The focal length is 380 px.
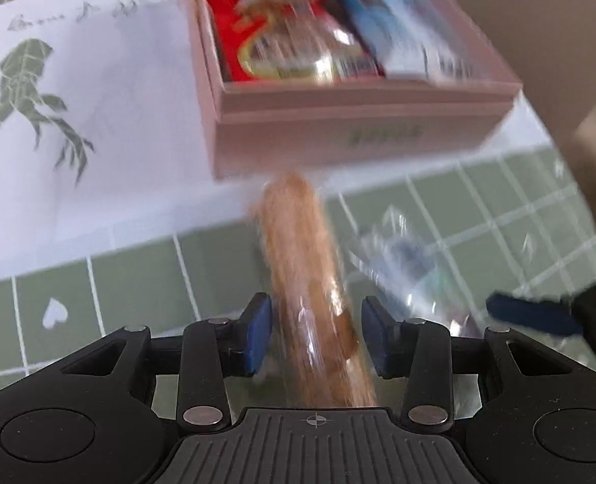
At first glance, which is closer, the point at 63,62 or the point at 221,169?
the point at 221,169

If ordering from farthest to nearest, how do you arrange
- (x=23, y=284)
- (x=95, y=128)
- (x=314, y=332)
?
(x=95, y=128)
(x=23, y=284)
(x=314, y=332)

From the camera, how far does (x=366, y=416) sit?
2.49 inches

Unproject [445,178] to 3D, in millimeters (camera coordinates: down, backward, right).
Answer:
(-42, -245, 100)

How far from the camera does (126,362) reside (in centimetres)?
7.8

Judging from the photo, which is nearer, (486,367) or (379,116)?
(486,367)

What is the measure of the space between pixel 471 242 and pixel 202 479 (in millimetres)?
221

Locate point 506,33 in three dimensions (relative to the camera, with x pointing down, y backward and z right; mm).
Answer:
(-395, -574, 401)

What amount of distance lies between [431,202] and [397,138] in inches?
1.90

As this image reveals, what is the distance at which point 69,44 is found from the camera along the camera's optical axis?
23.2 centimetres

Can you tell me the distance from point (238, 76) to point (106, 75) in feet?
0.369

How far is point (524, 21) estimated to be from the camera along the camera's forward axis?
21.27 inches

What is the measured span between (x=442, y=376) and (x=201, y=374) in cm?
5.0

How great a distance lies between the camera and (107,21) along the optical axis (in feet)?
0.819

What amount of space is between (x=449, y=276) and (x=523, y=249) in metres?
0.072

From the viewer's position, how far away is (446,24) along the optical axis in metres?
0.254

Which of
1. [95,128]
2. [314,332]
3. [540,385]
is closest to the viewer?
[540,385]

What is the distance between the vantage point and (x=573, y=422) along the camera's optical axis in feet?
0.161

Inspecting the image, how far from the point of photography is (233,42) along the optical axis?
0.197m

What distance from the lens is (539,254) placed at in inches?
9.26

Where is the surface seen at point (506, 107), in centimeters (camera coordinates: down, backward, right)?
(-8.8, -21.7, 14.0)

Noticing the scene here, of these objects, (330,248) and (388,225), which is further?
(388,225)

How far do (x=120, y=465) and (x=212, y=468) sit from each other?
0.051ft
